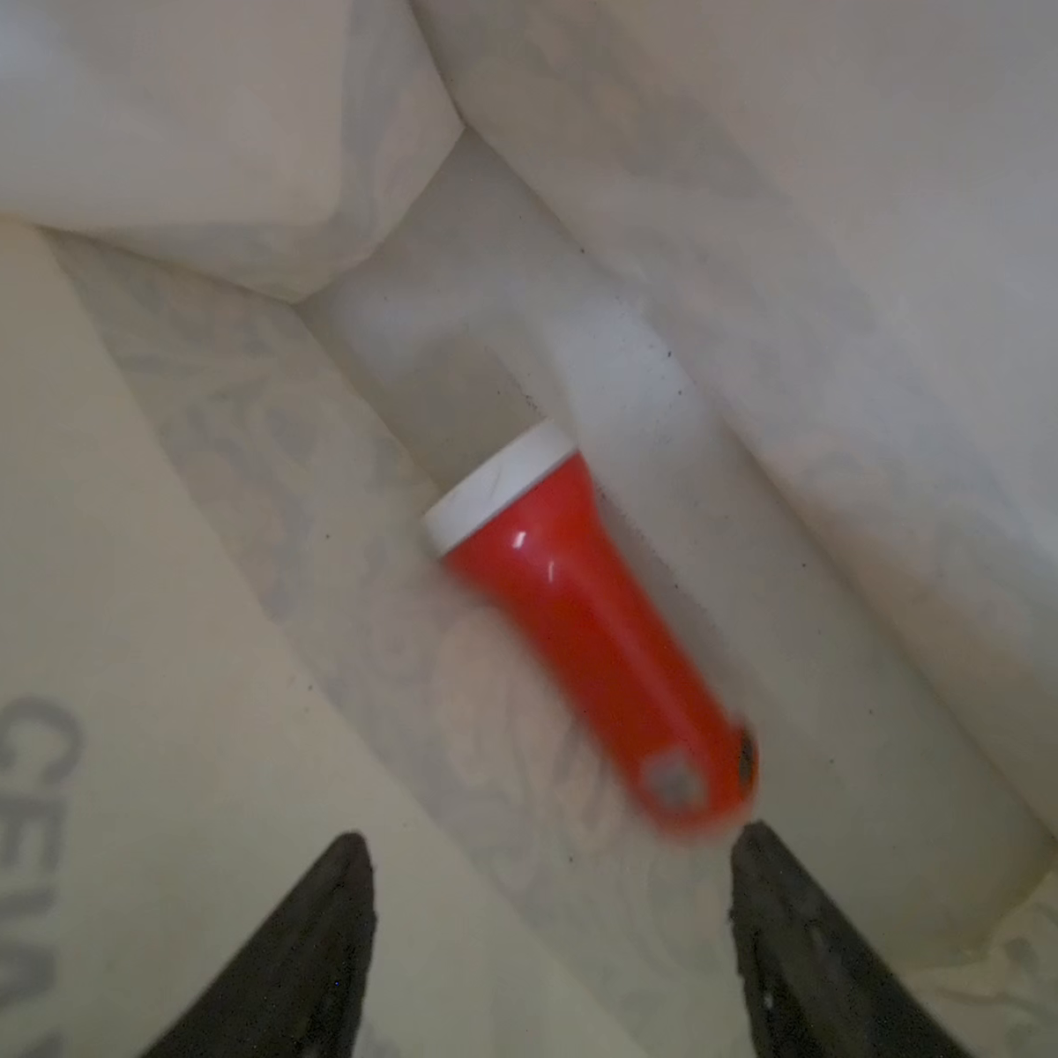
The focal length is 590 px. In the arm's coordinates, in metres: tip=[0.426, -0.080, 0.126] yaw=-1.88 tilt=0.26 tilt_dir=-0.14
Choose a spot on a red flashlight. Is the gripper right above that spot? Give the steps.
Red flashlight: pixel (515, 531)
Spot straight below the gripper: (564, 658)
Error right in the image ≈ -0.014 m
Error up in the image ≈ 0.034 m
Image right, in the arm's axes = (cos(yaw), sin(yaw)) = (cos(-1.88), sin(-1.88)) = (-0.304, -0.953)
Image up, in the arm's axes = (-sin(yaw), cos(yaw)) = (0.953, -0.304)
Move = error right × image right + error up × image up = -0.014 × (-0.304, -0.953) + 0.034 × (0.953, -0.304) = (0.037, 0.003) m
Goal = tip + move = (0.426, -0.080) + (0.037, 0.003) = (0.463, -0.077) m
Length of the move = √(0.037² + 0.003²) = 0.037 m
Lined up (within 0.02 m)? 0.037 ≥ 0.02, so no
